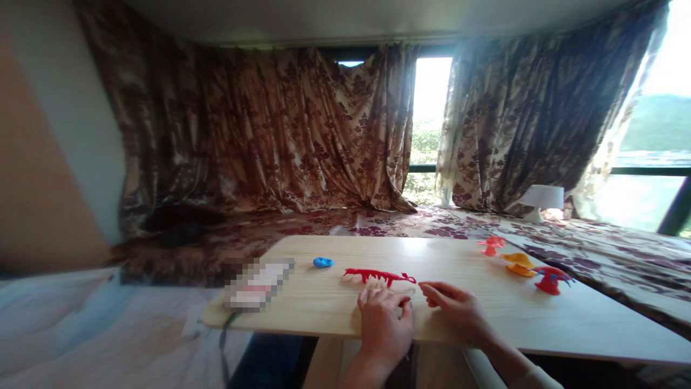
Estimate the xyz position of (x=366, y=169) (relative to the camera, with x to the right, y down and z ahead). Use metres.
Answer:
(0.162, -0.323, 1.568)

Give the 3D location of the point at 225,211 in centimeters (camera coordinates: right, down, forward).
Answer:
(-108.8, 17.7, 151.4)

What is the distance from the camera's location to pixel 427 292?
0.988ft

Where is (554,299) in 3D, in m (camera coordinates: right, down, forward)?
(0.405, 0.272, 0.341)

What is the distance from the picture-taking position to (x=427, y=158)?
7.620 meters

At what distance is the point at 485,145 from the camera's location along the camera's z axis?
1378mm

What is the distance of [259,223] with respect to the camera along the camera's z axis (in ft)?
4.008

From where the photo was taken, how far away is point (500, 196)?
1534mm

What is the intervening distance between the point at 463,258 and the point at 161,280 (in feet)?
4.394

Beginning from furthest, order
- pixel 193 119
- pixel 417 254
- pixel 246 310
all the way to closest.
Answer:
pixel 193 119 → pixel 417 254 → pixel 246 310

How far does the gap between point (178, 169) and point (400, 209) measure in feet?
5.712

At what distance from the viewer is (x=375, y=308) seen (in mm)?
267

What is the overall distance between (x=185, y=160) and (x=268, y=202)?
28.19 inches

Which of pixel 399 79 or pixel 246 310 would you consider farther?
pixel 399 79

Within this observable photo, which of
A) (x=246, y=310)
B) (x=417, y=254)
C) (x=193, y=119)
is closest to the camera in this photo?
(x=246, y=310)

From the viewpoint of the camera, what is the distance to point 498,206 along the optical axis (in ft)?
4.815

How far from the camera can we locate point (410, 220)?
4.164ft

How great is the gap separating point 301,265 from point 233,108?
173.0cm

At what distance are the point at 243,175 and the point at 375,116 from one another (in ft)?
4.430

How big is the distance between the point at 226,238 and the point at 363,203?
1.105 m

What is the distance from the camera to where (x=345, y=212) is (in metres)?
1.450

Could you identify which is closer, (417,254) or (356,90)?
(417,254)
